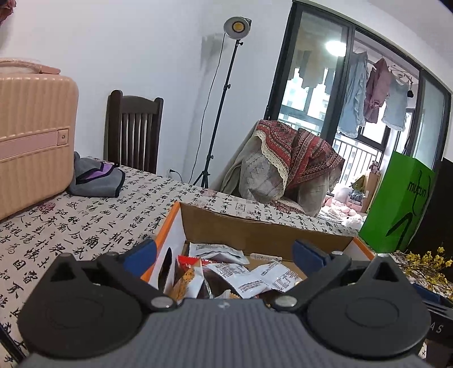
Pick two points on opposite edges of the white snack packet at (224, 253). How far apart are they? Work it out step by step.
Actual size ≈ 8.5 cm
Edge pixels: (189, 248), (245, 256)
Size in the image = √((245 − 189)² + (256 − 248)²) = 57 px
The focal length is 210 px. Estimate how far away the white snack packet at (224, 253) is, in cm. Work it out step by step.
Distance = focal length × actual size ÷ size in the image = 210 × 8.5 ÷ 57 = 31.3 cm
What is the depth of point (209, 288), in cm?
18.9
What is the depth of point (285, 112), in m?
2.507
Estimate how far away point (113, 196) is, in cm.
40.6
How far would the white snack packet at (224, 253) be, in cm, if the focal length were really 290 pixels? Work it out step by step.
Distance = focal length × actual size ÷ size in the image = 290 × 8.5 ÷ 57 = 43.2 cm
